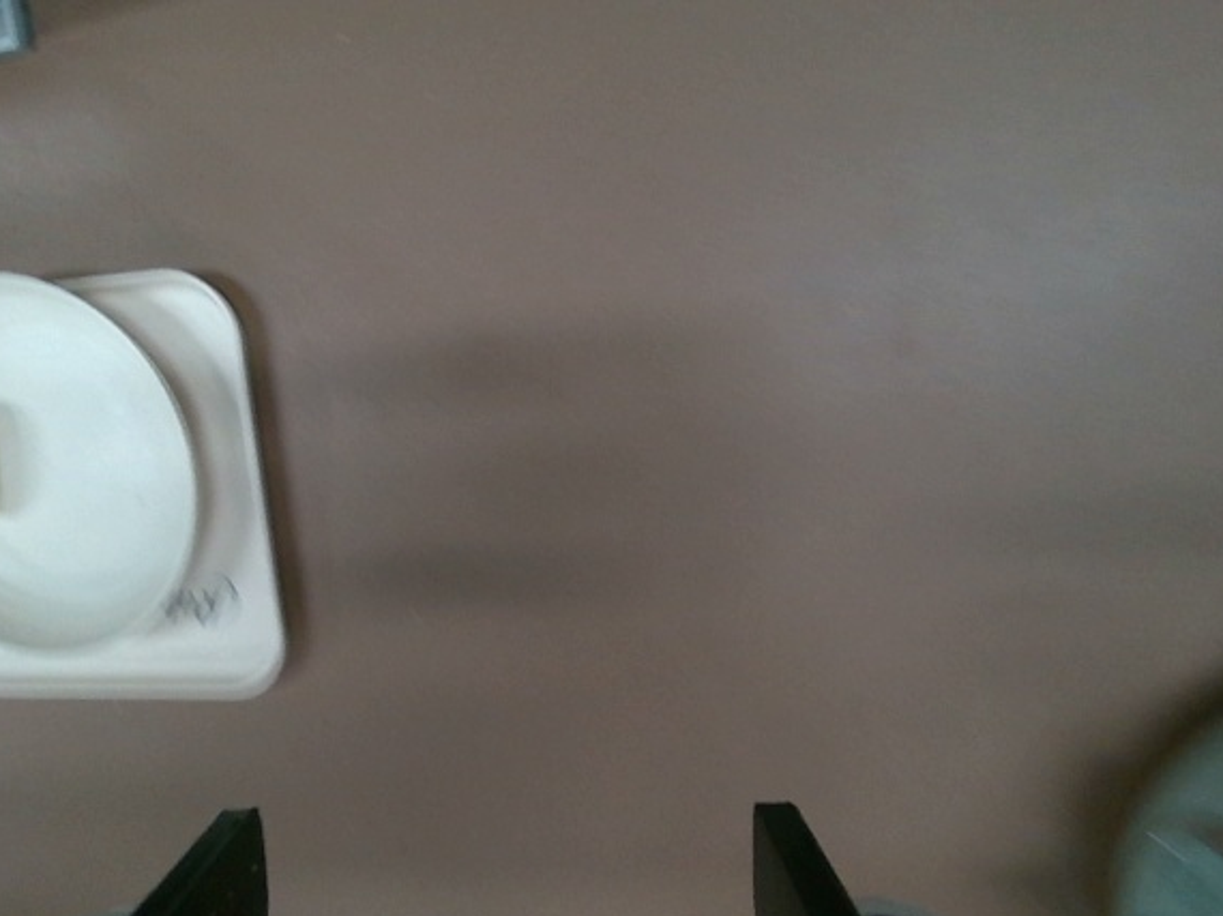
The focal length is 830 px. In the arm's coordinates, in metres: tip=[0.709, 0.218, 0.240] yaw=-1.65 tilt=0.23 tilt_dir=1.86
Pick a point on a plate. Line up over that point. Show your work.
Plate: at (67, 556)
Going straight down, the gripper lands at: (644, 545)
Offset right in the image ≈ -0.321 m
Offset up in the image ≈ -0.017 m
Image right, in the arm's axes = (cos(yaw), sin(yaw)) = (cos(-1.65), sin(-1.65)) = (-0.079, -0.997)
Image up, in the arm's axes = (-sin(yaw), cos(yaw)) = (0.997, -0.079)
Move = offset right × image right + offset up × image up = -0.321 × (-0.079, -0.997) + (-0.017) × (0.997, -0.079) = (0.008, 0.321) m
New position = tip + move = (0.709, 0.218) + (0.008, 0.321) = (0.717, 0.539) m
Distance to move = √(0.008² + 0.321²) = 0.321 m
Lined up already (within 0.02 m)? 0.321 ≥ 0.02, so no
